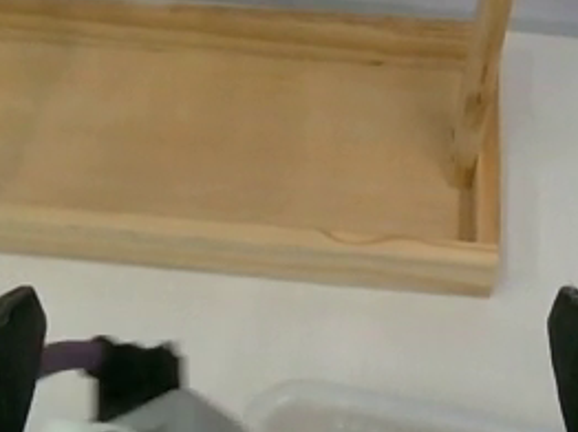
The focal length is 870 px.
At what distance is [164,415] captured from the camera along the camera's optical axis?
19.6 centimetres

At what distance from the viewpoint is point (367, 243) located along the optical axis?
0.61m

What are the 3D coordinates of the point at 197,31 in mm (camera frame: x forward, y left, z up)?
(763, 81, 163)

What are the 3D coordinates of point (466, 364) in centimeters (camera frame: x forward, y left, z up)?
(61.0, -12.5, -10.5)

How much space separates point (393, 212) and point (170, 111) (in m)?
0.21

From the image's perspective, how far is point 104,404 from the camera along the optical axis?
0.20 metres

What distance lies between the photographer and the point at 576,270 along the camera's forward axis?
649 millimetres

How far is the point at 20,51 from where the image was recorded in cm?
79.1

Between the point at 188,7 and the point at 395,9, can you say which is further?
the point at 395,9

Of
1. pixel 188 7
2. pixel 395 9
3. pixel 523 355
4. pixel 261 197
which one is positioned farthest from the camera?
pixel 395 9

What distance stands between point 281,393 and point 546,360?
217mm

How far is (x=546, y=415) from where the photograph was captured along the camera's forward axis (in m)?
0.59

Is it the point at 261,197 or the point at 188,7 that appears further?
the point at 188,7

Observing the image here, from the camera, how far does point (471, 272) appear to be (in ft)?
2.01

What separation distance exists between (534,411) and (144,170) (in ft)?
1.16

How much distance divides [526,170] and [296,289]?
0.21 m

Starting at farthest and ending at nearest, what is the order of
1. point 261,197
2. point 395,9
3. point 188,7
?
point 395,9 → point 188,7 → point 261,197

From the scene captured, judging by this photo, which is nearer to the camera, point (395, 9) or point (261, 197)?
point (261, 197)

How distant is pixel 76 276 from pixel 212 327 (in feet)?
0.38

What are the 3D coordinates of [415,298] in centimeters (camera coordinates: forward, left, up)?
(64.1, -9.4, -6.1)

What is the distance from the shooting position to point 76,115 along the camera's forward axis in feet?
2.45

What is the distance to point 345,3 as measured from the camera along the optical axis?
0.84 metres

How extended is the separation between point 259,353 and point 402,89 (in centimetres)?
26.9
